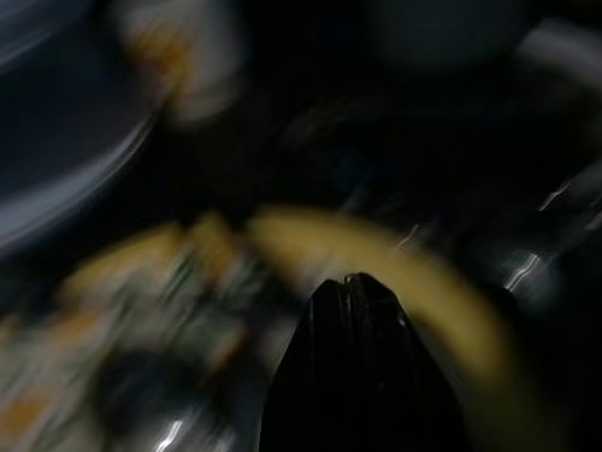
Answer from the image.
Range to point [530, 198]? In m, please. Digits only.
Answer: 0.194
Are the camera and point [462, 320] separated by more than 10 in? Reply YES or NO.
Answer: NO.
